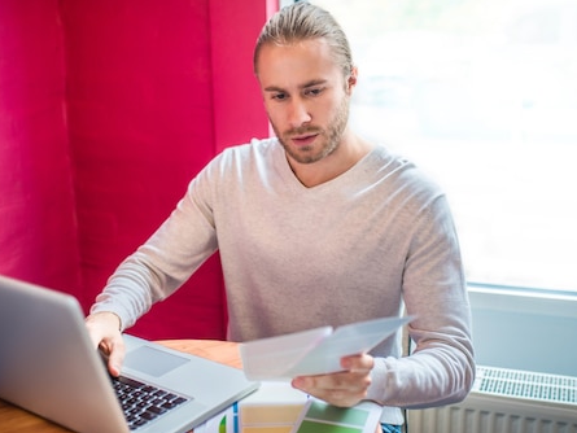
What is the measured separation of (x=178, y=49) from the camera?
6.75ft

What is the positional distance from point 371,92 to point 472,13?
1.17ft

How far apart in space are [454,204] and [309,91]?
74 cm

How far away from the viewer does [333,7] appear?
2090mm

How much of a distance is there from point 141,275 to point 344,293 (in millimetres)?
481

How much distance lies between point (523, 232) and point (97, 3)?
1.43 meters

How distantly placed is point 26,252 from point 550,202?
60.2 inches

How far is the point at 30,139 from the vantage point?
206 cm

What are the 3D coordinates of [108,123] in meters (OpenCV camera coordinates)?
(-0.57, -0.29, 2.20)

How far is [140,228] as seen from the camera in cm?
225

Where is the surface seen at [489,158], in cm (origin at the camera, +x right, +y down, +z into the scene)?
(57, -16, 202)

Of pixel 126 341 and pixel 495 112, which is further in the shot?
pixel 495 112

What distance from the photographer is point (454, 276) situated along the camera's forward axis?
147cm

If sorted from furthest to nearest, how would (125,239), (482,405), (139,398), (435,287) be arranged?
(125,239)
(482,405)
(435,287)
(139,398)

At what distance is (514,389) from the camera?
191 centimetres

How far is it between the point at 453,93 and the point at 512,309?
0.64 m

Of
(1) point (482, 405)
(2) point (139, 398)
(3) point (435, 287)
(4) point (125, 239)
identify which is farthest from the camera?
(4) point (125, 239)

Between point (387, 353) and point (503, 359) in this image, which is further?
point (503, 359)

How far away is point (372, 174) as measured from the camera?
5.28 feet

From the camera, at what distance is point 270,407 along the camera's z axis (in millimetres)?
1233

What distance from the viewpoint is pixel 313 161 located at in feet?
5.26

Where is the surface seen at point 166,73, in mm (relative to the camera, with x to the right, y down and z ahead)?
(-365, -429, 2093)

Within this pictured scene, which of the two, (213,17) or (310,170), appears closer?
(310,170)
